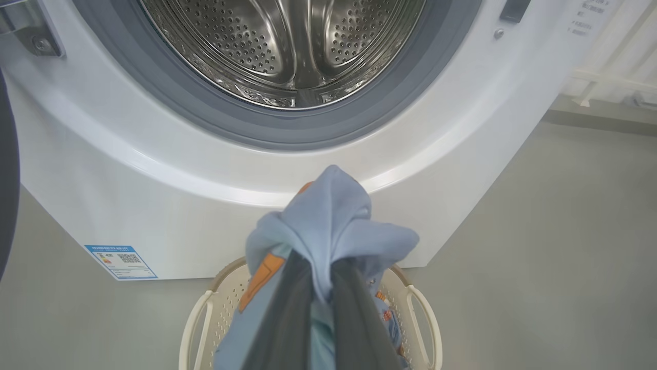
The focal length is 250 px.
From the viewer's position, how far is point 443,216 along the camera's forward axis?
1.329ft

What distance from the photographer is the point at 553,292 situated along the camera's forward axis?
0.561 m

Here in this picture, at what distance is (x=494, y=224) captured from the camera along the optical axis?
0.687 meters

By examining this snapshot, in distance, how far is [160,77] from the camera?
0.224m

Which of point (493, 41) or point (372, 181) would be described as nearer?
point (493, 41)

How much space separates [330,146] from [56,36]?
0.258m

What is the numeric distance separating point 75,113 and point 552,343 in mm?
813

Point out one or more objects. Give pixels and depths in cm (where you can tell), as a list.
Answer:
- steel drum (287, 46): 52.1 cm
- washing machine door (5, 180)
- grey gasket (170, 98): 23.8 cm
- clothes (329, 216)
- basket (426, 313): 33.4 cm
- small blue label (121, 261): 38.6 cm

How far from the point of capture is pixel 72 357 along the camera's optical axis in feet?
1.192

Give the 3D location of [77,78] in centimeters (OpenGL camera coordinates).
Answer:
(-22.5, 10.8, -21.1)

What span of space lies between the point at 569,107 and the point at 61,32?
1876mm

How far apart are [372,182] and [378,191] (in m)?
0.014

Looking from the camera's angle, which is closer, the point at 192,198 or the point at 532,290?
the point at 192,198

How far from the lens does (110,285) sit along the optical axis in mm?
444

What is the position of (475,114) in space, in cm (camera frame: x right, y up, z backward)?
(16.4, 9.5, -28.0)

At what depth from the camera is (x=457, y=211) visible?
40.2cm

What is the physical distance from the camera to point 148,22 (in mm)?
240

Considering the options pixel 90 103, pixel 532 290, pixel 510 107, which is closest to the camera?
pixel 90 103
